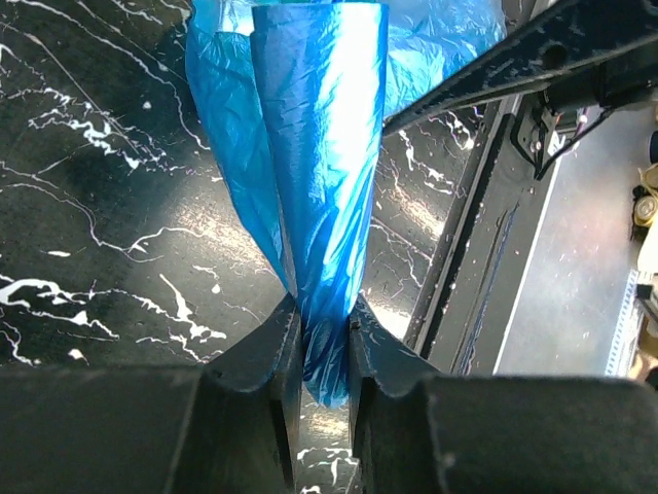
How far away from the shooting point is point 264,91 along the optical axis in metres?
0.095

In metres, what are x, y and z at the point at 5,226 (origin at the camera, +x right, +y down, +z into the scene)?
(-0.173, -0.013, 0.212)

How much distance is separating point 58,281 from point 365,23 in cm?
22.5

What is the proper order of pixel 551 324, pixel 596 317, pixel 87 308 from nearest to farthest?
pixel 87 308 < pixel 551 324 < pixel 596 317

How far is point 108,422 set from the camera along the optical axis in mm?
31

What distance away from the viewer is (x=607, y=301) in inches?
26.55

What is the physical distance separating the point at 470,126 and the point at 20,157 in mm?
398

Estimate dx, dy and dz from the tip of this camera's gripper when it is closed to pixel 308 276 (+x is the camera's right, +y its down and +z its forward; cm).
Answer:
(-0.4, -1.2, -3.8)

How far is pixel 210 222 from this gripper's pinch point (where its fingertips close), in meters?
0.155

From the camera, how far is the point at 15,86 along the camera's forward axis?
0.211 meters

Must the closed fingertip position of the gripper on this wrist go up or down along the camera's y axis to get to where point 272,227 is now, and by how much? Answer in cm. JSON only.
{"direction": "up", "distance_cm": 2.7}

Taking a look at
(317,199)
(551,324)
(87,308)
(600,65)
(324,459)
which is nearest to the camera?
(317,199)

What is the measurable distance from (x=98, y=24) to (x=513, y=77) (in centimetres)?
23.0

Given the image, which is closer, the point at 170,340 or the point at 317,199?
the point at 317,199

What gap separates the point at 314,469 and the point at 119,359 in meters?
0.192

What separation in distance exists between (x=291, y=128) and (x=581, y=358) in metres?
0.697

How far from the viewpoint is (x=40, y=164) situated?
0.219 metres

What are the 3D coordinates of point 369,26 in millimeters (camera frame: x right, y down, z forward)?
(9, -51, 90)

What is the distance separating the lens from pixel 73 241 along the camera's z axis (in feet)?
0.754

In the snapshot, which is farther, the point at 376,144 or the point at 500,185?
the point at 500,185

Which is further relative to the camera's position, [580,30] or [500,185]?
[500,185]

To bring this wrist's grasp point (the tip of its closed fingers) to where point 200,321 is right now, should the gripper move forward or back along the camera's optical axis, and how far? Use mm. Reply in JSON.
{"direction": "forward", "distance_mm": 127}

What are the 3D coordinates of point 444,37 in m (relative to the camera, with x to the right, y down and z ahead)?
(0.111, -0.207, 0.387)

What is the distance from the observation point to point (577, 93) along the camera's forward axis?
1.528 ft

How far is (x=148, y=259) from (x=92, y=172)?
0.200 feet

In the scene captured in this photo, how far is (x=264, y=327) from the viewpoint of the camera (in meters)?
0.107

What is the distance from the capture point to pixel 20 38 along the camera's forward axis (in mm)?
211
